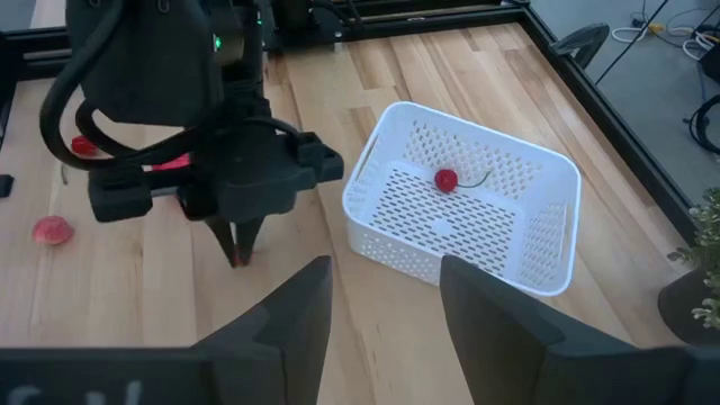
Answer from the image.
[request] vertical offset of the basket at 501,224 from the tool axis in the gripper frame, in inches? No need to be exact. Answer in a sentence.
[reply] The gripper should go 4 inches down.
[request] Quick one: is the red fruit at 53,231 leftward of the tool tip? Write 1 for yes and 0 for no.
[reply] 1
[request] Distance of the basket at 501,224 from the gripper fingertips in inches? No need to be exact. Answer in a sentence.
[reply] The gap is 13 inches.
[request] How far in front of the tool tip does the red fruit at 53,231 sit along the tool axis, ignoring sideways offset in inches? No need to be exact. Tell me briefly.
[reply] About 9 inches along the axis.
